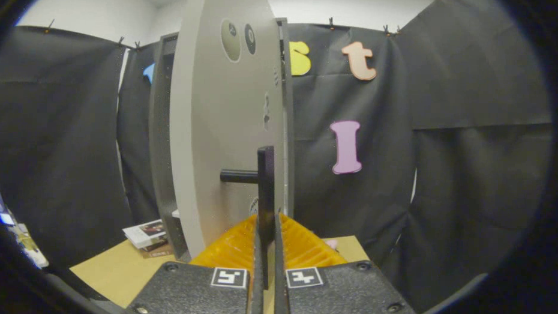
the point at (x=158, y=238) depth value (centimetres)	28.7
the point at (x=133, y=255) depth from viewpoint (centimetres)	25.9
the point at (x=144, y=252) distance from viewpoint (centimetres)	26.0
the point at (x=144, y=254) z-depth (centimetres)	25.9
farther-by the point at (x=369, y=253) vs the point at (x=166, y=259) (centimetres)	44.1
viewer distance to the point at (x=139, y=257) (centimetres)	25.9
